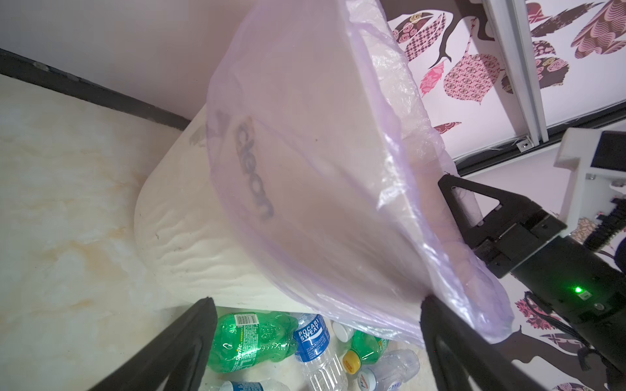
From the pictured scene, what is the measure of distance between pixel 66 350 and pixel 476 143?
890 millimetres

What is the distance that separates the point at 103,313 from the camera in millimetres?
241

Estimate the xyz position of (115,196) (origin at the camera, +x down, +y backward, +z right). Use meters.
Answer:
(0.013, -0.279, -0.258)

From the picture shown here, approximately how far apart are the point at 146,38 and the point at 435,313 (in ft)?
1.294

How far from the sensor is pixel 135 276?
0.268 metres

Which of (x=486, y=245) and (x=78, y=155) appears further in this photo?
(x=78, y=155)

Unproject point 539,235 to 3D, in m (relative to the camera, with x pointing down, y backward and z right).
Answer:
(0.038, -0.178, 0.182)

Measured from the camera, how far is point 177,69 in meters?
0.320

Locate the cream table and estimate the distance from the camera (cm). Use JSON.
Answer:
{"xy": [67, 203], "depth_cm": 25.0}

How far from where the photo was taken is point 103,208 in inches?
10.55

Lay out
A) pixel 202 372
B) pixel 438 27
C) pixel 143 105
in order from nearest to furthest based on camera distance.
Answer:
pixel 202 372
pixel 438 27
pixel 143 105

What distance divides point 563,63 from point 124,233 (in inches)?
29.62

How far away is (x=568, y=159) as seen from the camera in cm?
19.1

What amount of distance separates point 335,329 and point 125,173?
16.97 inches

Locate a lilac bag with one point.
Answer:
(305, 169)

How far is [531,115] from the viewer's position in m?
0.464

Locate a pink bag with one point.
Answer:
(338, 169)

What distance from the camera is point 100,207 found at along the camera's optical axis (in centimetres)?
26.7

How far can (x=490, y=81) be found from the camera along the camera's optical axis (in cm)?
43.0

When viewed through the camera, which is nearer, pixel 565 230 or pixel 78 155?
pixel 565 230
